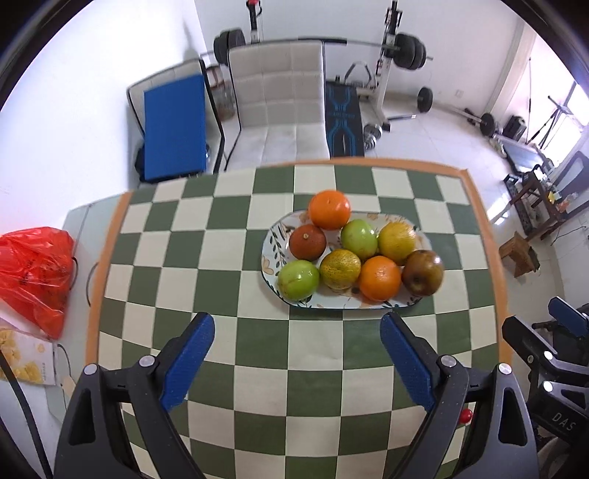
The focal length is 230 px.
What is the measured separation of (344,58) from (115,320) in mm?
2217

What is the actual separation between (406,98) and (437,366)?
2.61 meters

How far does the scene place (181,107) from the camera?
70.8 cm

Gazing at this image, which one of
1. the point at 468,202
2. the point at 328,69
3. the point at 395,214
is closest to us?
the point at 395,214

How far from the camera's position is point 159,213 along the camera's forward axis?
420 mm

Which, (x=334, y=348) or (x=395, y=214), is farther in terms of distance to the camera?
(x=395, y=214)

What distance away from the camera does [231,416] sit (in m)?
0.27

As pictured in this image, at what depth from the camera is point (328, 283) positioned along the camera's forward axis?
1.001ft

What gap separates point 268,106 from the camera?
0.88m

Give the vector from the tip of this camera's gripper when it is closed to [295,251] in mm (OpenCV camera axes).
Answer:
(0, -34, 190)

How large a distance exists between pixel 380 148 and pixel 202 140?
1259 millimetres

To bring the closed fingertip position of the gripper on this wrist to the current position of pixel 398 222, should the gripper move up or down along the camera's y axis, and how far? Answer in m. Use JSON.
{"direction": "up", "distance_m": 0.077}

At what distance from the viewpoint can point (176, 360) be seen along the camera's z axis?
0.237 feet

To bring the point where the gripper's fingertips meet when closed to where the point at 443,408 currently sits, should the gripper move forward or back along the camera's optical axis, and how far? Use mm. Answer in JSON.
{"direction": "back", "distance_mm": 84}

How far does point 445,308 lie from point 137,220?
645 mm

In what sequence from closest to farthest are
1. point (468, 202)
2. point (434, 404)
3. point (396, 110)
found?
1. point (434, 404)
2. point (468, 202)
3. point (396, 110)

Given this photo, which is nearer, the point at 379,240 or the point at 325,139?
the point at 379,240

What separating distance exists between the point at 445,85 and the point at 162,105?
8.278 ft

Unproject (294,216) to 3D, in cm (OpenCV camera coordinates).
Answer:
(-0.3, -5.5, 37.0)

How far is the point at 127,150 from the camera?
2.522 feet

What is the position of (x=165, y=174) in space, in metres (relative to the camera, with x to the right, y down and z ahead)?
(-0.559, -0.321, 0.809)

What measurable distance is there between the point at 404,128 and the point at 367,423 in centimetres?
204.1

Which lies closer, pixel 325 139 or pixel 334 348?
pixel 334 348

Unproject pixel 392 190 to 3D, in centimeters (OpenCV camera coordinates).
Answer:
(19.2, -11.9, 41.3)

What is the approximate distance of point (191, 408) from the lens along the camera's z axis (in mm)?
272

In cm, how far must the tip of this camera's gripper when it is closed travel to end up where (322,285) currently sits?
20.9

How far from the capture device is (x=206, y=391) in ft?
0.94
